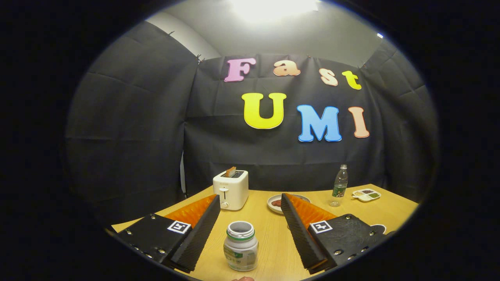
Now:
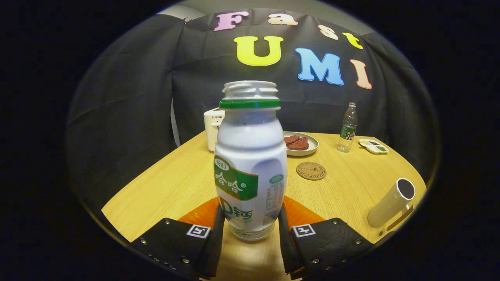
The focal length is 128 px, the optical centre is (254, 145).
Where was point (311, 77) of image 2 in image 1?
[311, 137]
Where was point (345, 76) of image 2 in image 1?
[343, 130]
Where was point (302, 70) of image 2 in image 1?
[302, 131]
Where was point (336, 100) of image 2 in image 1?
[333, 157]
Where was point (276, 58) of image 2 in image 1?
[279, 120]
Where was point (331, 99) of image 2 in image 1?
[328, 157]
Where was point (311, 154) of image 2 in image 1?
hidden
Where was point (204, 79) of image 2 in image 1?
[214, 137]
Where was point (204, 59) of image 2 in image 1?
[214, 117]
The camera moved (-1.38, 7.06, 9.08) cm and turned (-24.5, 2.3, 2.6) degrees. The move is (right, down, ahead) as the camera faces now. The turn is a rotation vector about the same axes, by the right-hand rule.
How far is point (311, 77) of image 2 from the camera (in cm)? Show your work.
Same point in image 1: (311, 137)
Lens distortion: too large to triangulate
Estimated depth ≈ 59.7 cm
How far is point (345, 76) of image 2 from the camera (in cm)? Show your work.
Same point in image 1: (343, 130)
Lens distortion: too large to triangulate
Estimated depth ≈ 55.5 cm
